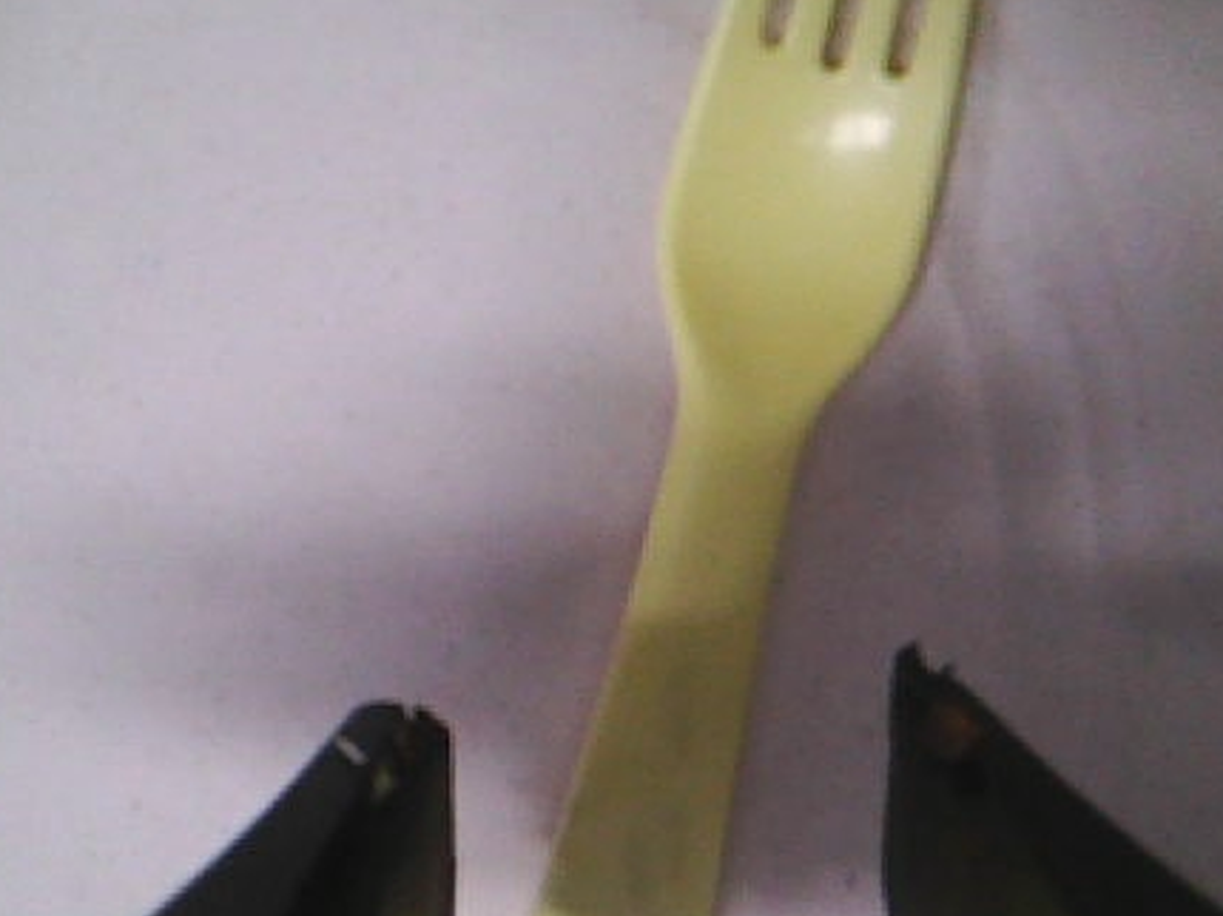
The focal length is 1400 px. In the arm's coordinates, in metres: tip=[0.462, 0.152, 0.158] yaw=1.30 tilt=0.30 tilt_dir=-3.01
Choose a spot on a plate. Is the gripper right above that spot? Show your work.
Plate: pixel (217, 391)
Spot straight below the gripper: (696, 711)
Offset right in the picture ≈ -0.048 m
Offset up in the picture ≈ 0.032 m
Picture right, in the arm's axes = (cos(yaw), sin(yaw)) = (cos(1.30), sin(1.30)) = (0.267, 0.964)
Picture up, in the arm's axes = (-sin(yaw), cos(yaw)) = (-0.964, 0.267)
Move = offset right * picture right + offset up * picture up = -0.048 * (0.267, 0.964) + 0.032 * (-0.964, 0.267) = (-0.044, -0.038) m
Target = tip + move = (0.462, 0.152) + (-0.044, -0.038) = (0.418, 0.114) m
Length of the move = sqrt((-0.044)^2 + (-0.038)^2) = 0.058 m
Lined up (within 0.02 m)? 0.058 >= 0.02, so no
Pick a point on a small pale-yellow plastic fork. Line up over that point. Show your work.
Small pale-yellow plastic fork: pixel (817, 135)
Spot straight below the gripper: (696, 711)
Offset right in the picture ≈ 0.014 m
Offset up in the picture ≈ 0.056 m
Picture right, in the arm's axes = (cos(yaw), sin(yaw)) = (cos(1.30), sin(1.30)) = (0.267, 0.964)
Picture up, in the arm's axes = (-sin(yaw), cos(yaw)) = (-0.964, 0.267)
Move = offset right * picture right + offset up * picture up = 0.014 * (0.267, 0.964) + 0.056 * (-0.964, 0.267) = (-0.050, 0.028) m
Target = tip + move = (0.462, 0.152) + (-0.050, 0.028) = (0.412, 0.180) m
Length of the move = sqrt((-0.050)^2 + 0.028^2) = 0.057 m
Lined up before moving (within 0.02 m)? 0.057 >= 0.02, so no
